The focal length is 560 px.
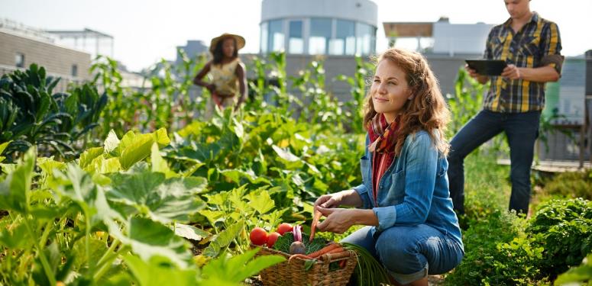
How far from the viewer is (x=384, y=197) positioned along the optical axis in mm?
2352

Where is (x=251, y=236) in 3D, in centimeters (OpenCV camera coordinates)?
(-18, 38, 228)

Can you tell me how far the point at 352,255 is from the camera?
210 centimetres

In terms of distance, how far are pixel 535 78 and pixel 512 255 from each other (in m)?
1.61

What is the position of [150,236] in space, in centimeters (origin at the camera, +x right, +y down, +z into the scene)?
(-27, 17, 103)

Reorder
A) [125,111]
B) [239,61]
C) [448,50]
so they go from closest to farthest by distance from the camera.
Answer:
[239,61], [125,111], [448,50]

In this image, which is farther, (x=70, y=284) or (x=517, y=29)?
(x=517, y=29)

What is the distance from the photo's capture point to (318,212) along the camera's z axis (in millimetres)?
2229

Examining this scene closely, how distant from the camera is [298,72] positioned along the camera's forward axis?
16.1 m

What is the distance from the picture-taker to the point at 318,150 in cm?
446

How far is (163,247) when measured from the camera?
39.8 inches

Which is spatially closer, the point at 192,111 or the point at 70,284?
the point at 70,284

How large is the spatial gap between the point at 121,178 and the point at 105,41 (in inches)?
1134

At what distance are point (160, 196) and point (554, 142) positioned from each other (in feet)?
35.4

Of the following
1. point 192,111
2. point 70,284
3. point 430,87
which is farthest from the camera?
point 192,111

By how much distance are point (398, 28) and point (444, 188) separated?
22908 millimetres

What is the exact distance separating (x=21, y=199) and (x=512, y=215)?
2911mm

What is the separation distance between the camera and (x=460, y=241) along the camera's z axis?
7.64 feet

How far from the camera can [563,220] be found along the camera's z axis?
280 centimetres

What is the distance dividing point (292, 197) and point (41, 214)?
2.10 m

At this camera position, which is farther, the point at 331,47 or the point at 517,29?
the point at 331,47

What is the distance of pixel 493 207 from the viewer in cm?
411

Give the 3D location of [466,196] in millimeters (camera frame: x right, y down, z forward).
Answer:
(1370, 430, 4500)
